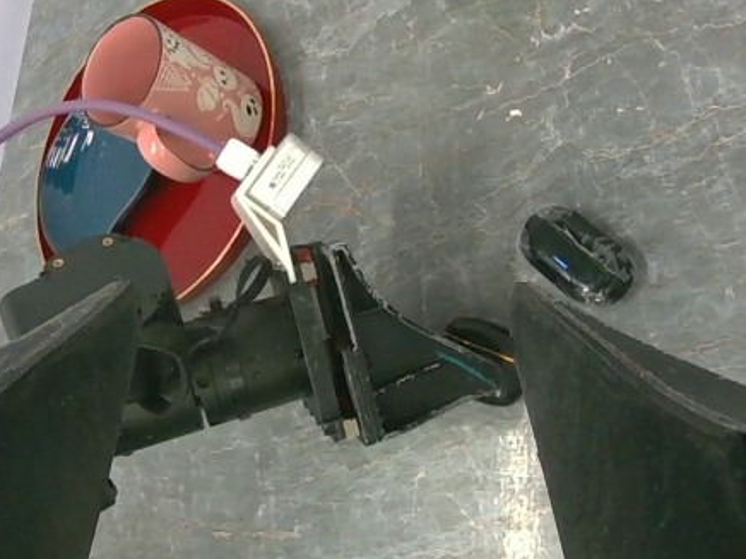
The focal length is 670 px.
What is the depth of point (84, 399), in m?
0.116
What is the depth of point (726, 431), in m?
0.070
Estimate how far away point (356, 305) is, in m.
0.337
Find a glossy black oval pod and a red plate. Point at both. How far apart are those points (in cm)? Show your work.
Glossy black oval pod: at (565, 247), depth ≈ 36.9 cm
Red plate: at (189, 219), depth ≈ 56.8 cm
Difference across the image ≈ 25.0 cm
Depth difference = 56.8 - 36.9 = 19.9 cm
Distance = √(difference across the image² + depth difference²) = √(25.0² + 19.9²) = 32.0 cm
